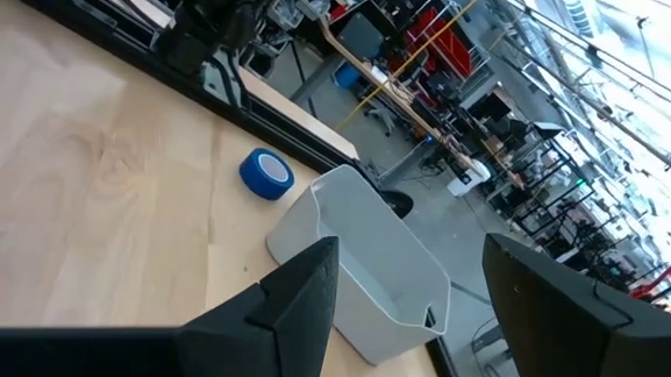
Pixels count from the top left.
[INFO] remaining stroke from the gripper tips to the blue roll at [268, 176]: 30.0 centimeters
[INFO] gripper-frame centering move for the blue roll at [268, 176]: Left 13.0 centimeters, then down 8.3 centimeters
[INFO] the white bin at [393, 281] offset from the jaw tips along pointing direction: 31.6 centimeters
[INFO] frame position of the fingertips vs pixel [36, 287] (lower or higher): Higher
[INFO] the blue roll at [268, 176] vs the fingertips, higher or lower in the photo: Higher
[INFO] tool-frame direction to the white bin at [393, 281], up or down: Down
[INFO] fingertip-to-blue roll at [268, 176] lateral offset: Left 13.0 centimeters
